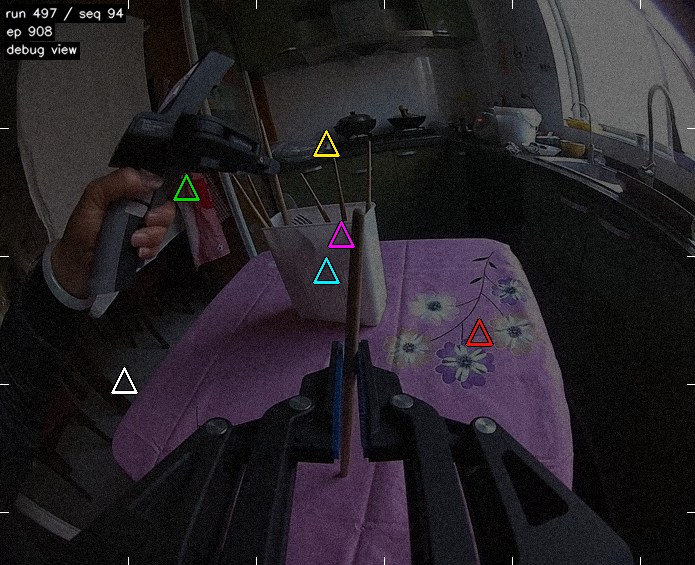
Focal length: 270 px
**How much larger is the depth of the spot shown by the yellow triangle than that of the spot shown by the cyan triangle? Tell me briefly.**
I'd say 1.390 m.

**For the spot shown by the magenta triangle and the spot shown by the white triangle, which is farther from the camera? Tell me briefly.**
The spot shown by the white triangle.

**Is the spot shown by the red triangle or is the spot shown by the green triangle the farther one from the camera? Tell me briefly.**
The spot shown by the green triangle, it's more distant.

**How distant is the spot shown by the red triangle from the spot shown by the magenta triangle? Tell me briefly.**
Somewhere around 0.213 m.

